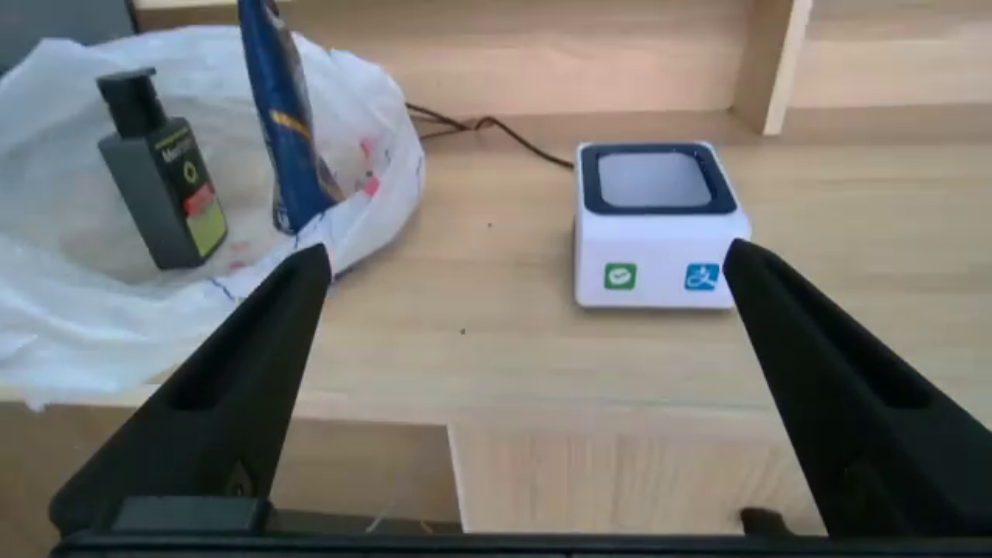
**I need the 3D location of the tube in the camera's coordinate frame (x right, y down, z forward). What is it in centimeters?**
(-12.8, -9.5, 31.2)

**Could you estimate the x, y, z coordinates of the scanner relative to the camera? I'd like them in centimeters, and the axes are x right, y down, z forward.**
(9.5, -3.1, 29.1)

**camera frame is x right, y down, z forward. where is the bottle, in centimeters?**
(-23.0, -7.0, 35.1)

